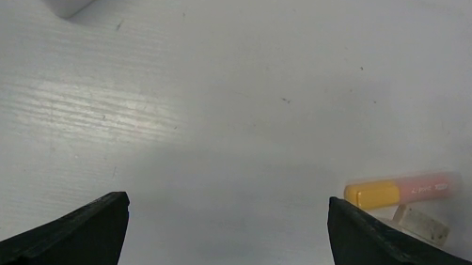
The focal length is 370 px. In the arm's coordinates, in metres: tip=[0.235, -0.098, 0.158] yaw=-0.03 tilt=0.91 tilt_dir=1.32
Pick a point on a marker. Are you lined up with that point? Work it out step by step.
Marker: at (402, 192)
Going straight down, the gripper lands at: (184, 182)
Offset right in the image ≈ 0.190 m
Offset up in the image ≈ -0.009 m
Image right, in the arm's axes = (cos(yaw), sin(yaw)) = (cos(-0.03), sin(-0.03)) = (1.000, -0.030)
Image up, in the arm's axes = (-sin(yaw), cos(yaw)) = (0.030, 1.000)
Move = offset right × image right + offset up × image up = 0.190 × (1.000, -0.030) + (-0.009) × (0.030, 1.000) = (0.190, -0.015) m
Target = tip + move = (0.235, -0.098) + (0.190, -0.015) = (0.425, -0.113) m
Distance to move = √(0.190² + (-0.015)²) = 0.191 m
Lined up (within 0.02 m)? 0.191 ≥ 0.02, so no
